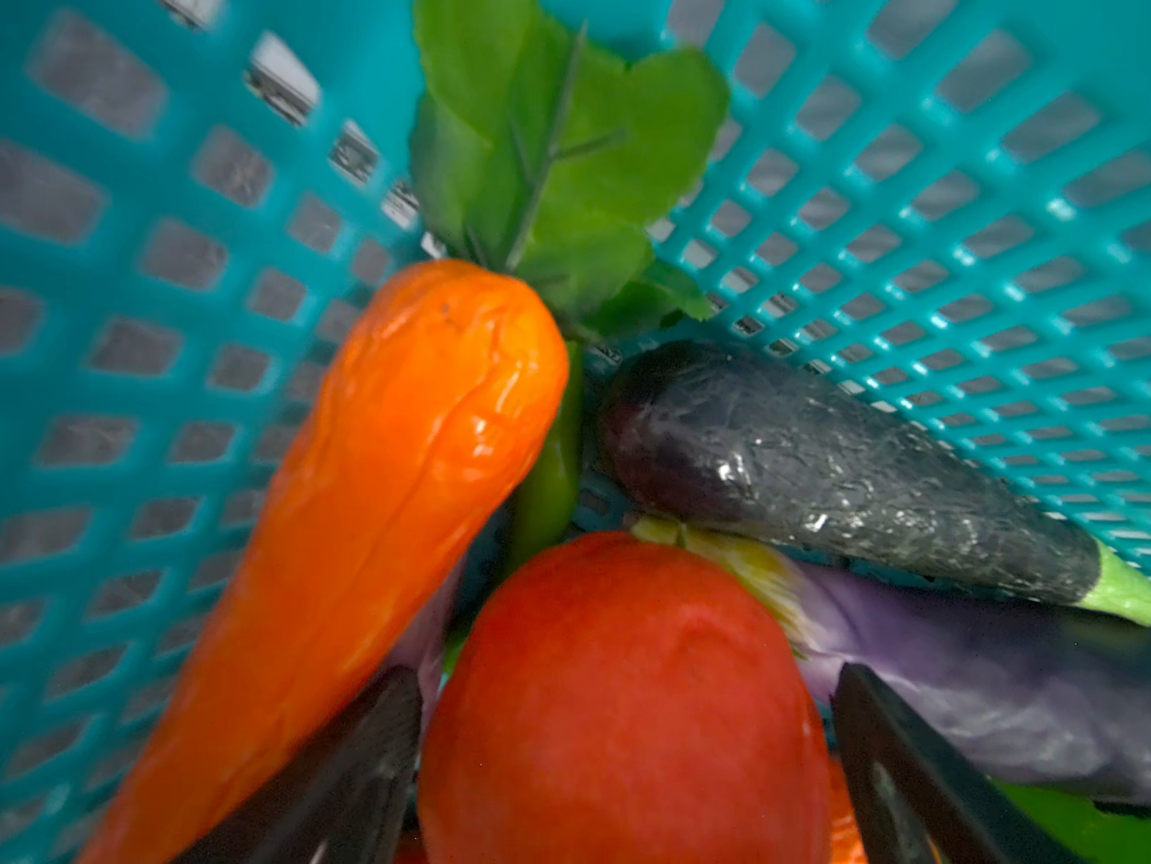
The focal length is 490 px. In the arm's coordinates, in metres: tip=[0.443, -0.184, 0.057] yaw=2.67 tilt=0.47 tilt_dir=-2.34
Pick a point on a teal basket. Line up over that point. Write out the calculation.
Teal basket: pixel (995, 217)
Spot straight below the gripper: (620, 693)
Error right in the picture ~ 0.049 m
Error up in the picture ~ 0.076 m
Picture right, in the arm's axes = (cos(yaw), sin(yaw)) = (cos(2.67), sin(2.67)) = (-0.891, 0.454)
Picture up, in the arm's axes = (-sin(yaw), cos(yaw)) = (-0.454, -0.891)
Move = error right * picture right + error up * picture up = 0.049 * (-0.891, 0.454) + 0.076 * (-0.454, -0.891) = (-0.078, -0.045) m
New position = tip + move = (0.443, -0.184) + (-0.078, -0.045) = (0.365, -0.229) m
Length of the move = sqrt((-0.078)**2 + (-0.045)**2) = 0.090 m
Lined up before the move (within 0.02 m)? 0.090 >= 0.02, so no
